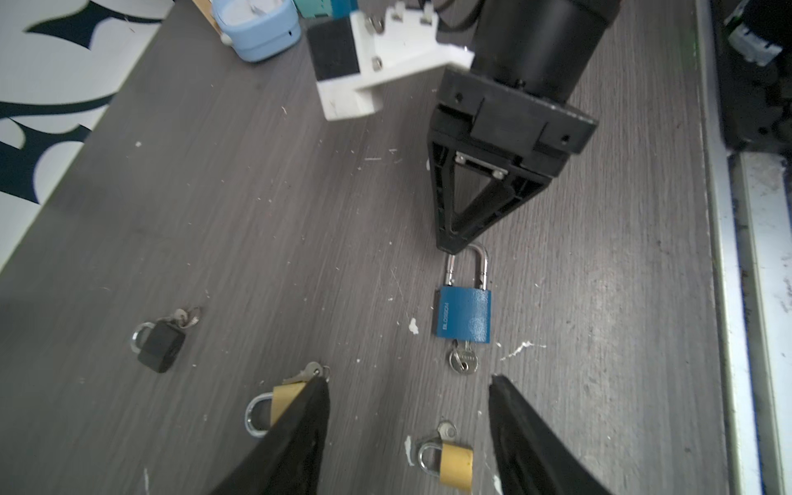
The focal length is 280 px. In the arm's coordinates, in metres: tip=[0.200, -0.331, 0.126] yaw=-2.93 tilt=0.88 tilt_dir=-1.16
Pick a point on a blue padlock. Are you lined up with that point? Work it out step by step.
Blue padlock: at (466, 303)
Spot straight below the gripper: (441, 376)
Error right in the image ≈ 0.022 m
Error up in the image ≈ 0.045 m
Image right, in the arm's axes = (cos(yaw), sin(yaw)) = (cos(-2.93), sin(-2.93)) = (-0.978, -0.210)
Image up, in the arm's axes = (-sin(yaw), cos(yaw)) = (0.210, -0.978)
Move = error right × image right + error up × image up = 0.022 × (-0.978, -0.210) + 0.045 × (0.210, -0.978) = (-0.012, -0.049) m
Goal = tip + move = (0.200, -0.331) + (-0.012, -0.049) = (0.188, -0.380) m
Distance to move = √((-0.012)² + (-0.049)²) = 0.050 m
Lined up (within 0.02 m)? 0.050 ≥ 0.02, so no
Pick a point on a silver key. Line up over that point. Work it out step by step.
Silver key: at (463, 359)
Spot straight below the gripper: (441, 376)
Error right in the image ≈ 0.016 m
Error up in the image ≈ 0.011 m
Image right, in the arm's axes = (cos(yaw), sin(yaw)) = (cos(-2.93), sin(-2.93)) = (-0.978, -0.210)
Image up, in the arm's axes = (-sin(yaw), cos(yaw)) = (0.210, -0.978)
Move = error right × image right + error up × image up = 0.016 × (-0.978, -0.210) + 0.011 × (0.210, -0.978) = (-0.013, -0.014) m
Goal = tip + move = (0.200, -0.331) + (-0.013, -0.014) = (0.187, -0.345) m
Distance to move = √((-0.013)² + (-0.014)²) = 0.019 m
Already lined up (within 0.02 m)? 0.019 < 0.02, so yes
